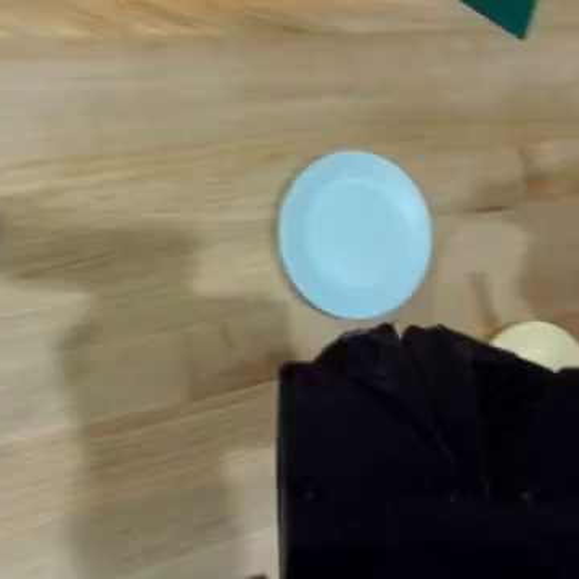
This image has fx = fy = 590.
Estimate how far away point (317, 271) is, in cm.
39.3
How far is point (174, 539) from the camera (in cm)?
35.8
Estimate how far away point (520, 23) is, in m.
0.458
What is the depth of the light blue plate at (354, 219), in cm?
40.4
